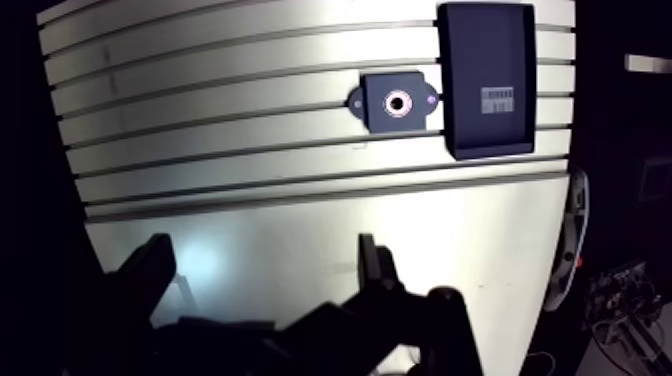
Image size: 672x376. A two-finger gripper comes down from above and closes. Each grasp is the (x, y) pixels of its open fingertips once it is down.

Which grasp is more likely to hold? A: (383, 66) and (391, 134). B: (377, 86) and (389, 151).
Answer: A

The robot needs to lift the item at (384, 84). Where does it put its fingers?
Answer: [[385, 66], [390, 134]]

